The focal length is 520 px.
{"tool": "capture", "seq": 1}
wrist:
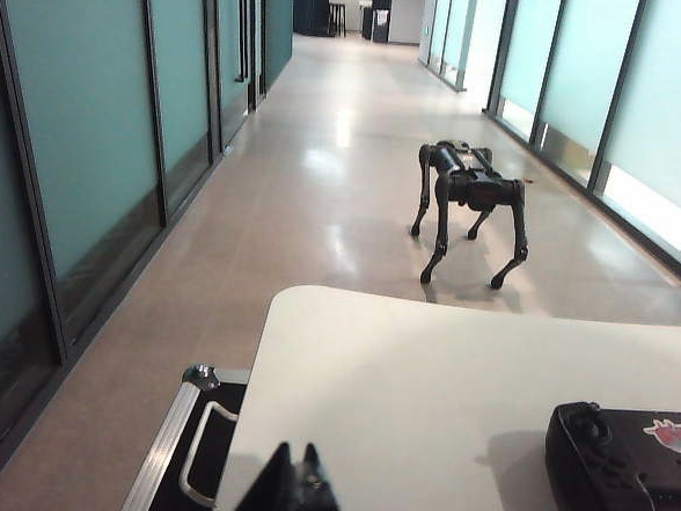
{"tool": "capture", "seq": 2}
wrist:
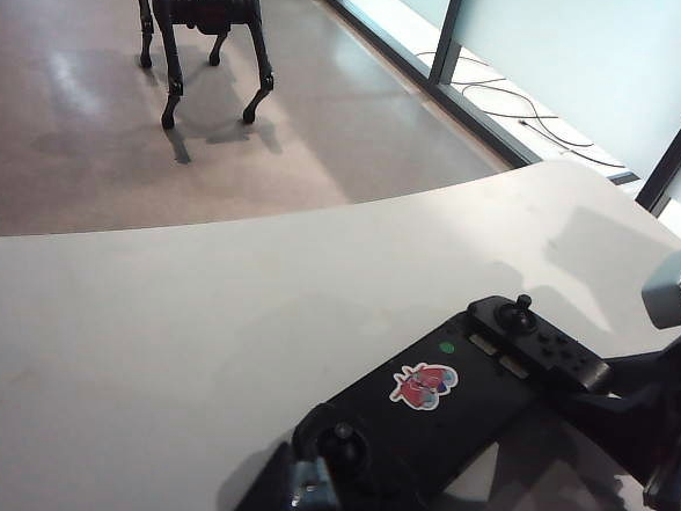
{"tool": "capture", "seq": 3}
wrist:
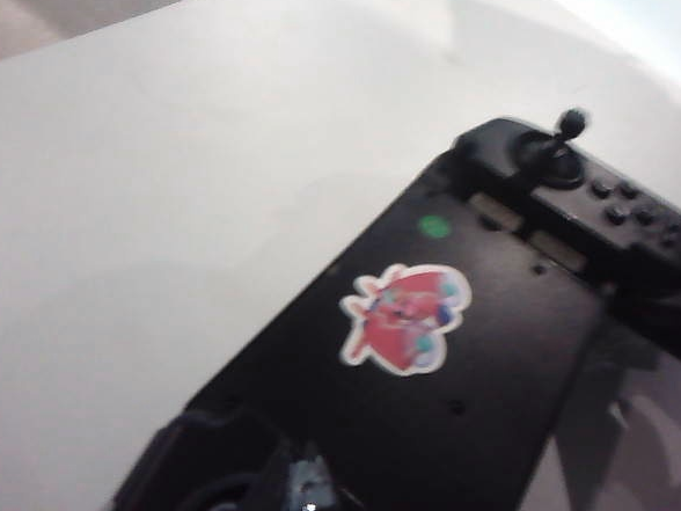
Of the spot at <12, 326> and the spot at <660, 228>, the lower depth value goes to the spot at <12, 326>.
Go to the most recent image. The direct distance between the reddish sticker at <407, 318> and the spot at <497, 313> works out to 3 centimeters.
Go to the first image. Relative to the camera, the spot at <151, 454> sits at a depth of 63 centimeters.
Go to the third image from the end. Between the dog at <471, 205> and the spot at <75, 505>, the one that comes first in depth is the spot at <75, 505>.
